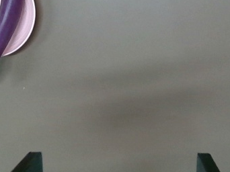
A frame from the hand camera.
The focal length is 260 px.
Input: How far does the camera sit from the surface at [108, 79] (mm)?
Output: Estimated at 580 mm.
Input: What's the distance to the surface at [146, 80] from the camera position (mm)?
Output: Close to 572 mm.
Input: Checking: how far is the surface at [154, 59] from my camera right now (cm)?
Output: It's 55.7 cm away.
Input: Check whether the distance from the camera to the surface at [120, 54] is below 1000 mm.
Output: yep
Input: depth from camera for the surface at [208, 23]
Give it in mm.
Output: It's 524 mm away.
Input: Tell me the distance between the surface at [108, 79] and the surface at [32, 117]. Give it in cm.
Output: About 19.9 cm.
